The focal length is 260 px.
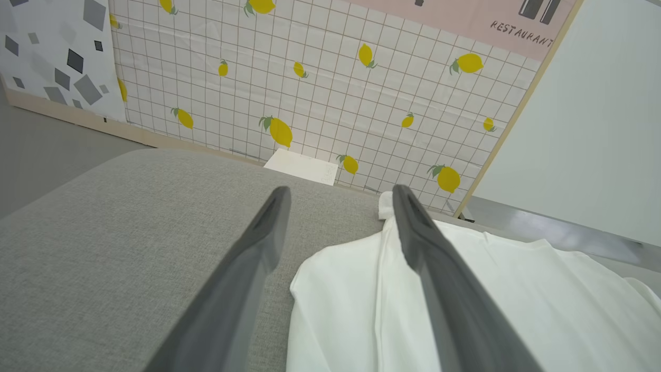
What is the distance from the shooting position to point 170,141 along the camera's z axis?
921mm

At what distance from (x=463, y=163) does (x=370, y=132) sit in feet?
1.009

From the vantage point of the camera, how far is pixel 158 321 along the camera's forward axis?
0.177 meters

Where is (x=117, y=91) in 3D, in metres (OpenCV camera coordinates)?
(-0.713, -0.316, 0.842)

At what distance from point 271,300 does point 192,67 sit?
2.674ft

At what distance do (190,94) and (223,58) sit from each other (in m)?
0.172

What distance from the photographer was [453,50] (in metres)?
0.663

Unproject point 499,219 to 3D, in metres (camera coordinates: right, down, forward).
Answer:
(0.718, 0.140, 1.106)

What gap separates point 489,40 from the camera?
2.099ft

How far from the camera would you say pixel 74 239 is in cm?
21.9

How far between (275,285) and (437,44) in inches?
27.93

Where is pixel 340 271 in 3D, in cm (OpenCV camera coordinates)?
(0.9, 7.5, 23.3)

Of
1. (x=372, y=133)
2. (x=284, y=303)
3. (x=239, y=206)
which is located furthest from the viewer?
(x=372, y=133)

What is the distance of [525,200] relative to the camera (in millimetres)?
1045

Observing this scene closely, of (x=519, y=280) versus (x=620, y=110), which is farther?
(x=620, y=110)

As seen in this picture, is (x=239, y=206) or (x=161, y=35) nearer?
(x=239, y=206)

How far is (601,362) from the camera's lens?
226 mm

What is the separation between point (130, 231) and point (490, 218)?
1223mm

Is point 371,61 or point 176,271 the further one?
point 371,61

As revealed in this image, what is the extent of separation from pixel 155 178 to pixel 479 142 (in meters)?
0.814

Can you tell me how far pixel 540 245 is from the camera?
1.220ft

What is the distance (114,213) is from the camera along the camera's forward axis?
0.818 ft

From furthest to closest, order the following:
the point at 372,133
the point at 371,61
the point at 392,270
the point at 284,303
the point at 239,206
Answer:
the point at 372,133 → the point at 371,61 → the point at 239,206 → the point at 392,270 → the point at 284,303
